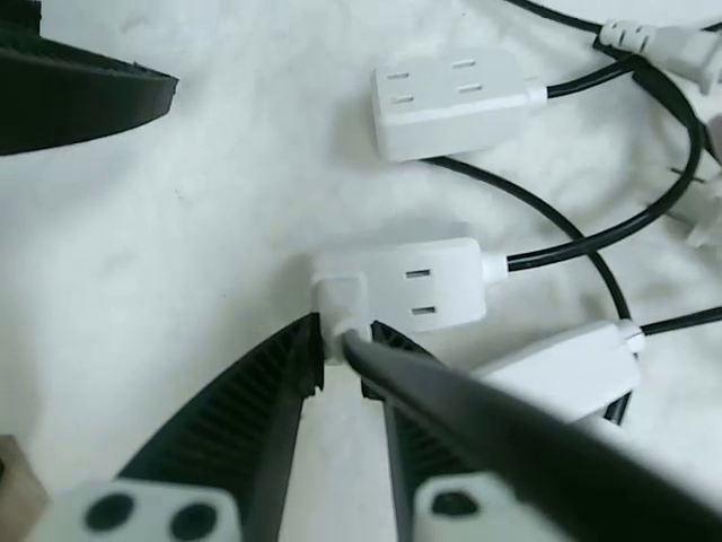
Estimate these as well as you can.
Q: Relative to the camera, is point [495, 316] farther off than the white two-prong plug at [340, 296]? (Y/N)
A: Y
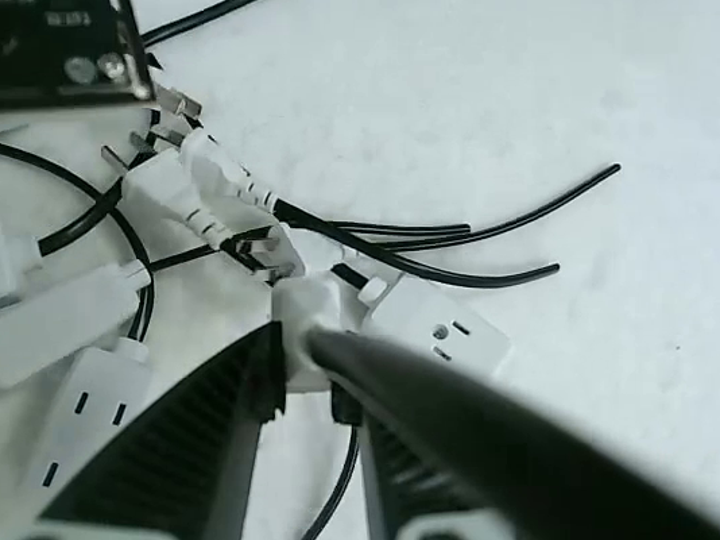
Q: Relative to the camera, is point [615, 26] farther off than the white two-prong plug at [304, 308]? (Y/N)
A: Y
